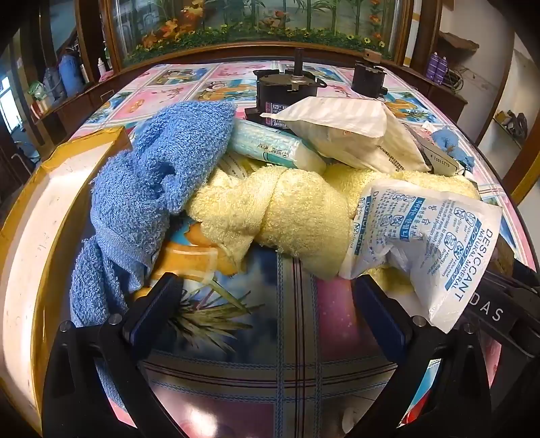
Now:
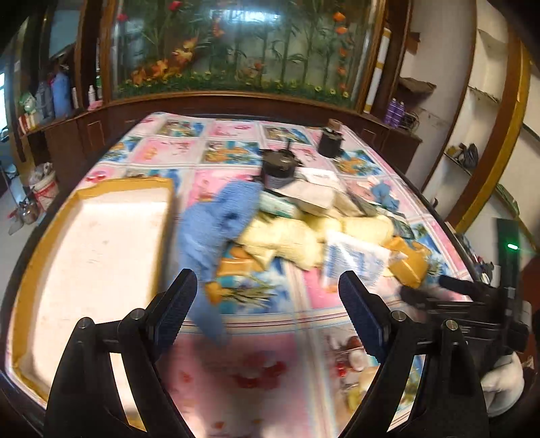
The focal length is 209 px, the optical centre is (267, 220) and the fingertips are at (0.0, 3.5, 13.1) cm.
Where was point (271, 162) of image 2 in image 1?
[274, 82]
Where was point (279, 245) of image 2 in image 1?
[263, 223]
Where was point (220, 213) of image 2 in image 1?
[143, 165]
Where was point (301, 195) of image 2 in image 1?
[317, 116]
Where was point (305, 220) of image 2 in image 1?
[325, 174]
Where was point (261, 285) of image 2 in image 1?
[227, 303]
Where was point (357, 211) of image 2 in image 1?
[422, 163]
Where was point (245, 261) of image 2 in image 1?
[207, 251]
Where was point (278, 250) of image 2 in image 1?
[260, 235]
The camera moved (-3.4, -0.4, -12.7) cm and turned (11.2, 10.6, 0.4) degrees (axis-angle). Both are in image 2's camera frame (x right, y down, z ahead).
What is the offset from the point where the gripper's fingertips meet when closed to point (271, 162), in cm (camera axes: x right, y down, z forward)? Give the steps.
In image 1: (274, 82)
Lens distortion: significant, but it mostly cancels in the depth
Without the rotation = (274, 82) rotated by (-11.2, -10.6, -0.4) degrees = (235, 134)
Disparity in x = 235 - 271 = -36 px
Pixels from centre = 235 - 267 = -32 px
Depth = (focal length * move right - pixels from centre * move ahead) / disparity = (209 * (-3.4) - (-32) * (-12.7)) / (-36) = (-710.6 - 406.4) / (-36) = -1117 / (-36) = 31.0 cm
Right of the camera ≈ 0.7 cm
Down from the camera ≈ -8.9 cm
From the fingertips = (right, down, depth) - fingertips = (0.7, -8.9, 31.0) - (0.0, 3.5, 13.1) = (0.7, -12.4, 17.9) cm
Is that point where the fingertips would close? no
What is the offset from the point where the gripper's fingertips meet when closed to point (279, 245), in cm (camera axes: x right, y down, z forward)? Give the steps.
In image 1: (263, 223)
Lens distortion: small
Without the rotation = (263, 223) rotated by (-11.2, -10.6, -0.4) degrees = (223, 265)
Disparity in x = 223 - 279 = -56 px
Pixels from centre = 223 - 267 = -44 px
Depth = (focal length * move right - pixels from centre * move ahead) / disparity = (209 * (-3.4) - (-44) * (-12.7)) / (-56) = (-710.6 - 558.8) / (-56) = -1269.4 / (-56) = 22.7 cm
Right of the camera = (x - centre x) * depth / focal length = (279 - 267) * 22.7 / 209 = 1.3 cm
Down from the camera = (y - centre y) * depth / focal length = (245 - 220) * 22.7 / 209 = 2.7 cm
From the fingertips = (right, down, depth) - fingertips = (1.3, 2.7, 22.7) - (0.0, 3.5, 13.1) = (1.3, -0.8, 9.6) cm
Is that point where the fingertips would close? no
